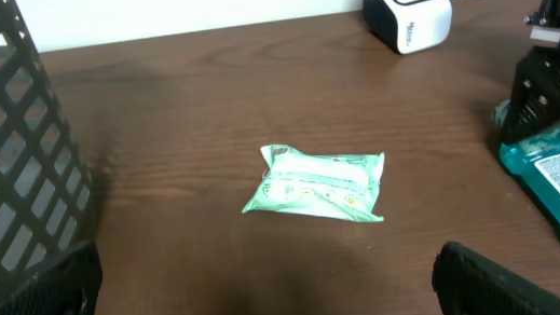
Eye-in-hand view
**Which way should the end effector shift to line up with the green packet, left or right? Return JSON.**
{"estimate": "right"}

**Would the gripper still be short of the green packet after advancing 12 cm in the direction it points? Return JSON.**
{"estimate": true}

